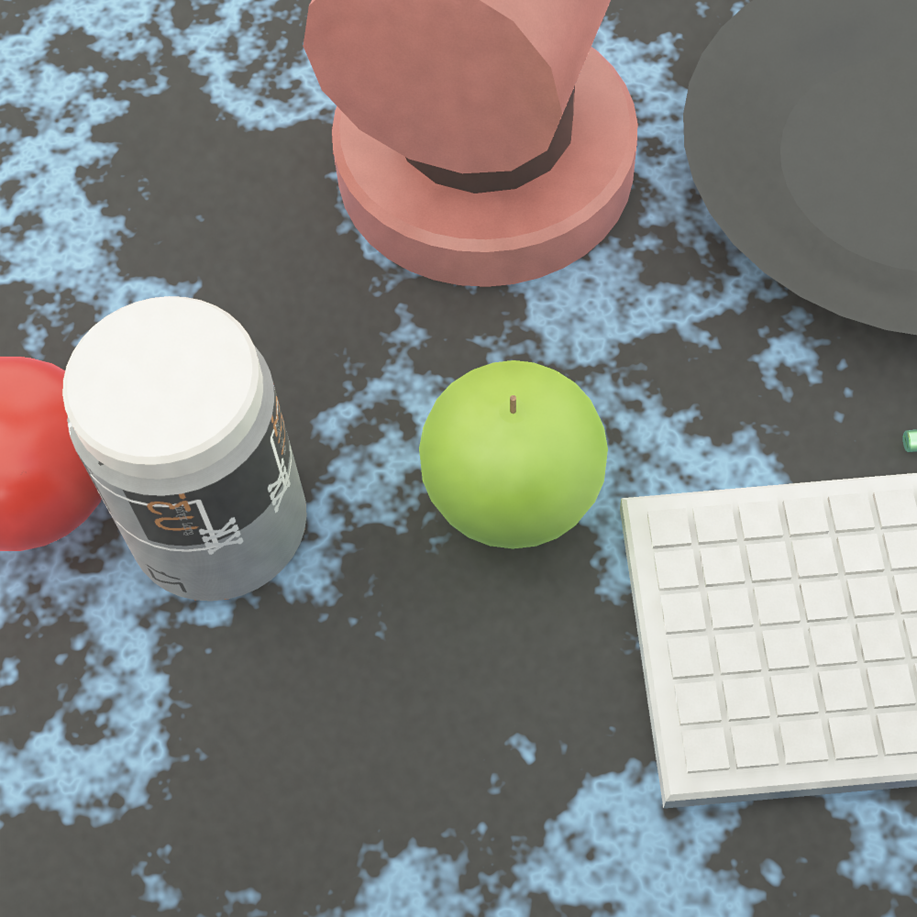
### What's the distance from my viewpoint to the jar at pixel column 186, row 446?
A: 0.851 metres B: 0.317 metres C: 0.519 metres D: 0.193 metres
C

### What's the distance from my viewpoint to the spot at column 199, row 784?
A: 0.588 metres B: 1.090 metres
A

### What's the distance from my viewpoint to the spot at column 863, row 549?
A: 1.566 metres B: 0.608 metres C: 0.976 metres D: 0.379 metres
B

